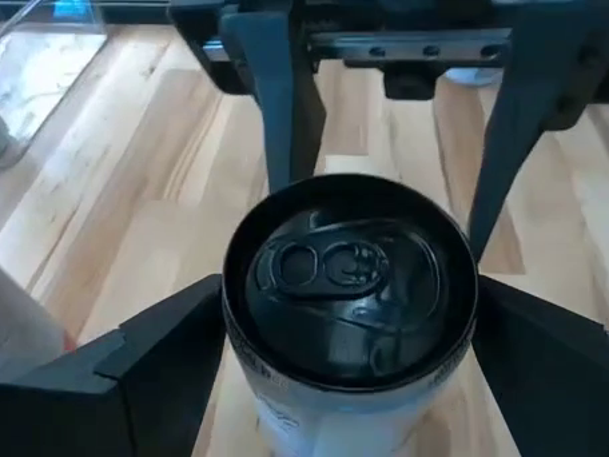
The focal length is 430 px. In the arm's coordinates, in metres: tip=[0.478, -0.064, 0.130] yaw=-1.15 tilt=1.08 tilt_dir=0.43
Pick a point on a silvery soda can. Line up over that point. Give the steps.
Silvery soda can: pixel (350, 269)
Spot straight below the gripper: (352, 295)
Error right in the image ≈ -0.002 m
Error up in the image ≈ -0.005 m, after correcting for the viewing angle (in raw pixels, the point is above the landing spot)
Image right, in the arm's axes = (cos(yaw), sin(yaw)) = (cos(-1.15), sin(-1.15)) = (0.408, -0.913)
Image up, in the arm's axes = (-sin(yaw), cos(yaw)) = (0.913, 0.408)
Move = error right × image right + error up × image up = -0.002 × (0.408, -0.913) + (-0.005) × (0.913, 0.408) = (-0.005, 0.000) m
New position = tip + move = (0.478, -0.064) + (-0.005, 0.000) = (0.473, -0.064) m
Length of the move = √((-0.005)² + 0.000²) = 0.005 m
Lined up to begin with (within 0.02 m)? 0.005 < 0.02, so yes
